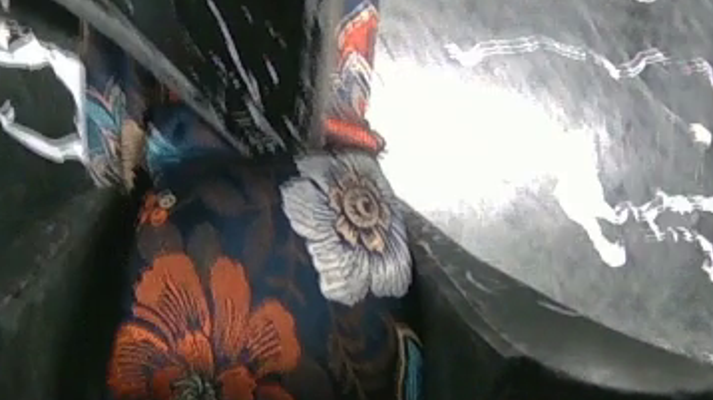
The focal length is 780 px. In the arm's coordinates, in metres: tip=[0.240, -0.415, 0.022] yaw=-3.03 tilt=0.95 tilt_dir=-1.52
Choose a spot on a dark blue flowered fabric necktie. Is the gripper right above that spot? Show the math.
Dark blue flowered fabric necktie: pixel (263, 347)
Spot straight below the gripper: (241, 215)
Gap right in the image ≈ 0.000 m
Gap up in the image ≈ -0.017 m
Image right, in the arm's axes = (cos(yaw), sin(yaw)) = (cos(-3.03), sin(-3.03)) = (-0.994, -0.111)
Image up, in the arm's axes = (-sin(yaw), cos(yaw)) = (0.111, -0.994)
Move = gap right × image right + gap up × image up = 0.000 × (-0.994, -0.111) + (-0.017) × (0.111, -0.994) = (-0.002, 0.017) m
New position = tip + move = (0.240, -0.415) + (-0.002, 0.017) = (0.238, -0.398) m
Distance to move = √((-0.002)² + 0.017²) = 0.017 m
Lined up (within 0.02 m)? 0.017 < 0.02, so yes
